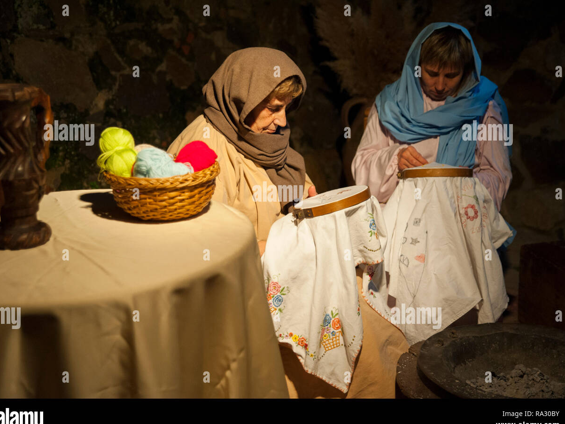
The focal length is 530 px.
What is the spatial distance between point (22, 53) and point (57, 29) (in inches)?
9.1

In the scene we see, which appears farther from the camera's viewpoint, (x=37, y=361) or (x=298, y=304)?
(x=298, y=304)

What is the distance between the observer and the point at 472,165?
8.24 ft

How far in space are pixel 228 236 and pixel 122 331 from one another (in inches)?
15.0

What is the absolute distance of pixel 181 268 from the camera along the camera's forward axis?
3.68 ft

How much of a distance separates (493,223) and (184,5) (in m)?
2.11

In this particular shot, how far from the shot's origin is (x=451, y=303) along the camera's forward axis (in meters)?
2.13

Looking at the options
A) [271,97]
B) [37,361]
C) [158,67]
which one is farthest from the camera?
[158,67]

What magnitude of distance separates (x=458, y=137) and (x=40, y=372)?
205 cm

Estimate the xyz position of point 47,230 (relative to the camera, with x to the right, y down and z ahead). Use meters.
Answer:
(-0.56, 0.04, 1.24)

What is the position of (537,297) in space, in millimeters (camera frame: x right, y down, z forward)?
(1173, 393, 2438)

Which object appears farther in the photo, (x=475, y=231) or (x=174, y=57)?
(x=174, y=57)

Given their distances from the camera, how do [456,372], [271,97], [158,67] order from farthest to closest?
[158,67], [271,97], [456,372]

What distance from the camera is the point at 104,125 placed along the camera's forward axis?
2778 mm

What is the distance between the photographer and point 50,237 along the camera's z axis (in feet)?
4.14

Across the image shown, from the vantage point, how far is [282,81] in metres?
2.06

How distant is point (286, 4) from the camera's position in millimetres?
3720

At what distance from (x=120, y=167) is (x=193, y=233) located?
267 millimetres

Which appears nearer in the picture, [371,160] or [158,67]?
[371,160]

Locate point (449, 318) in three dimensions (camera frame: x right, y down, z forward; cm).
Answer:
(68, 43, 214)

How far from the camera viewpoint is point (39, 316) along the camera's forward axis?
975 millimetres

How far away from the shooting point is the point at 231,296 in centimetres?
120

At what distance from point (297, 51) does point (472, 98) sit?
169 centimetres
